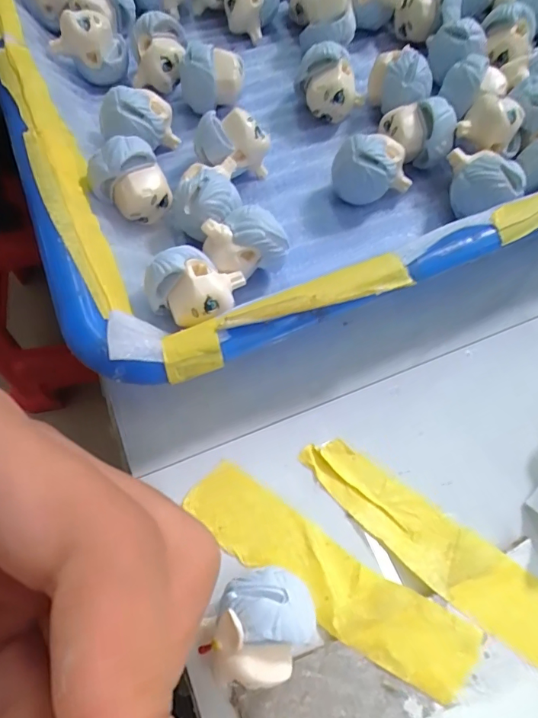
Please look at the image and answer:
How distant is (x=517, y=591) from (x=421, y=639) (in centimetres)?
3.0

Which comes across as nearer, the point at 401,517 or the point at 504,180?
the point at 401,517

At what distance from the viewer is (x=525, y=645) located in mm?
115

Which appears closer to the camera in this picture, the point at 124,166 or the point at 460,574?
the point at 460,574

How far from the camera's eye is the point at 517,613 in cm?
11.8

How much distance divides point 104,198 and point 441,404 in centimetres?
13.5

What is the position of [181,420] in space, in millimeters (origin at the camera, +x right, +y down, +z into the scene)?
(-26, 18, 131)

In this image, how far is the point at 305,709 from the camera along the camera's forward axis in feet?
0.36

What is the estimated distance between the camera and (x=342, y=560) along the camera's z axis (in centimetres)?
12.6

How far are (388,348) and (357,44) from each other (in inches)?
5.97

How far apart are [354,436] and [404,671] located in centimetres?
6.2

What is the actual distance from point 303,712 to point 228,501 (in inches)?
2.12

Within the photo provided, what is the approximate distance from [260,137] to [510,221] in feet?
0.30

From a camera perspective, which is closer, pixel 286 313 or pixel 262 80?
pixel 286 313

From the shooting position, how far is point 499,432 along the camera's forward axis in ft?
0.47

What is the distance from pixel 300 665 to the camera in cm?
11.3

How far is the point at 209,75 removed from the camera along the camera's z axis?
172 mm

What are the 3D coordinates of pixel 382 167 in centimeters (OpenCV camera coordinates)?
(4.0, -6.8, 15.6)

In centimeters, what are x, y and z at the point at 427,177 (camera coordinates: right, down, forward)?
(6.5, -7.4, 18.1)

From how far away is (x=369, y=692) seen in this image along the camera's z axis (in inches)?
4.36

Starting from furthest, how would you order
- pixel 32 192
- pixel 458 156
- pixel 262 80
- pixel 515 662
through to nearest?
pixel 262 80
pixel 458 156
pixel 32 192
pixel 515 662

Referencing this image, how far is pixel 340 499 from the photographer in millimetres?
133

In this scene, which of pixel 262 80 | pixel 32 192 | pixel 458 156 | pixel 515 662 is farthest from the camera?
pixel 262 80
